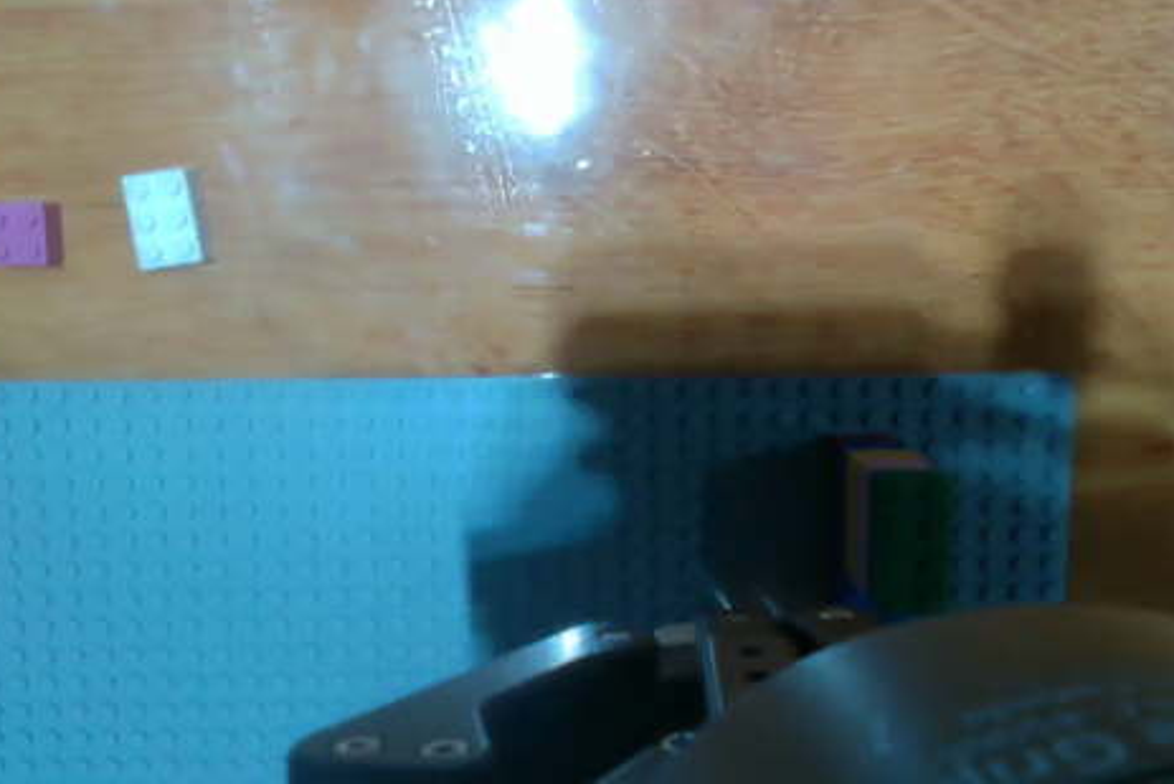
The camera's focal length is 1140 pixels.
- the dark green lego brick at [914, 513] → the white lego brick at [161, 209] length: 197 mm
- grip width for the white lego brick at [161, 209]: 17 mm
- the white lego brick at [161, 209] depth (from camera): 291 mm
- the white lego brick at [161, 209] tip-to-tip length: 24 mm
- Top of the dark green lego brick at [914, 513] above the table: 51 mm
